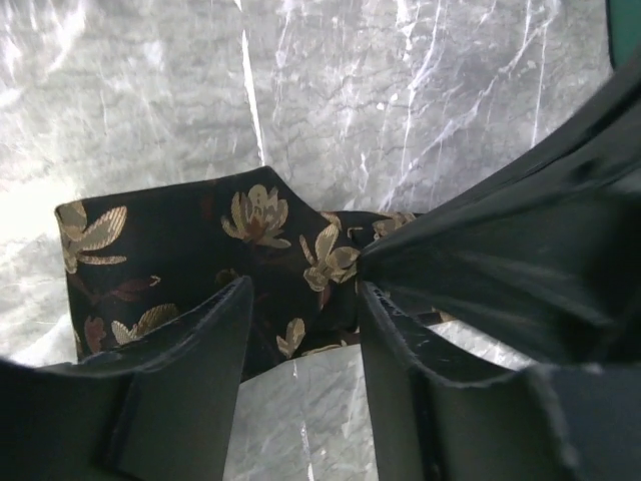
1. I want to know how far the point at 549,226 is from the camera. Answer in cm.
Maybe 10.9 centimeters.
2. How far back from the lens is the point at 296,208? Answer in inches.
Close to 6.8 inches.
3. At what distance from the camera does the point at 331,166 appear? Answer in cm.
Roughly 19.0 centimeters from the viewpoint.
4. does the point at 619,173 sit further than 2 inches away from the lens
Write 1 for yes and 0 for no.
1
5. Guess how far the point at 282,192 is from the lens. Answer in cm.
The point at 282,192 sits about 17.4 centimeters away.
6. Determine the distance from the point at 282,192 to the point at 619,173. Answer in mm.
Straight line: 120 millimeters.
